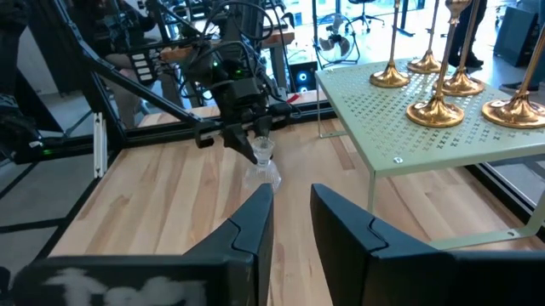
The tall gold candlestick near <515, 113> right of the gripper?
yes
how should the end effector move to reach the short gold candlestick near <462, 85>, relative to itself
Report lengths in cm.
right by 26.6 centimeters / up by 0.6 centimeters / forward by 30.9 centimeters
Would the gripper still be short of the matt pale-green perforated metal stand near <404, 148> after advancing 12 centimeters in the direction it points?
yes
Please report the left/right offset of the matt pale-green perforated metal stand near <404, 148> from the gripper. Report lengths in cm.
right by 14.1 centimeters
Along the gripper's forward direction, how far do the fingertips have left to the tall gold candlestick near <515, 113> in cm?
21.8 centimeters
